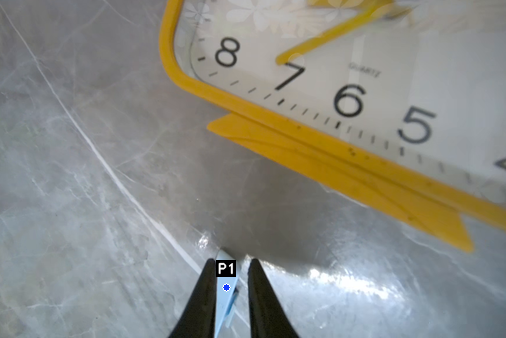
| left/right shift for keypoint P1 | 0.3 centimeters to the left |
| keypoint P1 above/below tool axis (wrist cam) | 2.8 centimeters down |
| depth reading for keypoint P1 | 11.7 centimeters |
